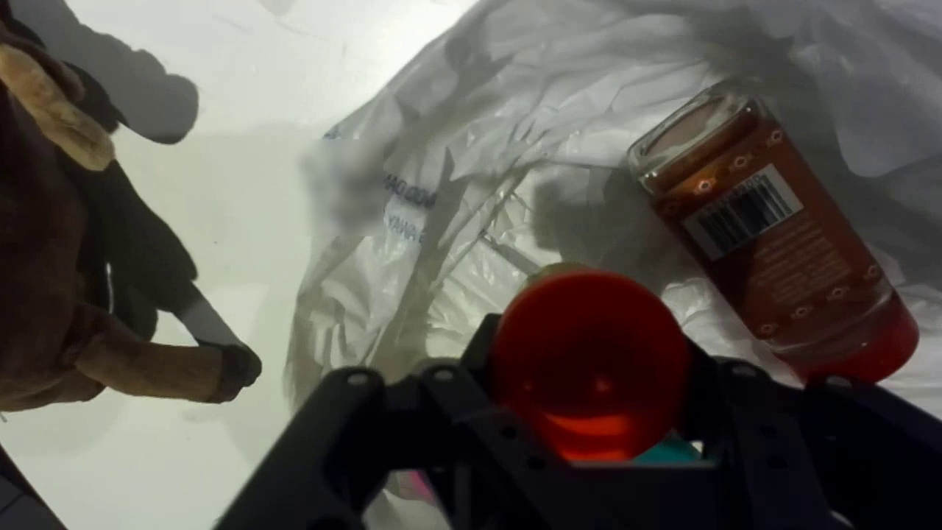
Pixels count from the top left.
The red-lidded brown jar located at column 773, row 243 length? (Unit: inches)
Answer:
4.4 inches.
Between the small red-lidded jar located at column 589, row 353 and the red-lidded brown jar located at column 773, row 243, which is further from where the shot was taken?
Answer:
The red-lidded brown jar.
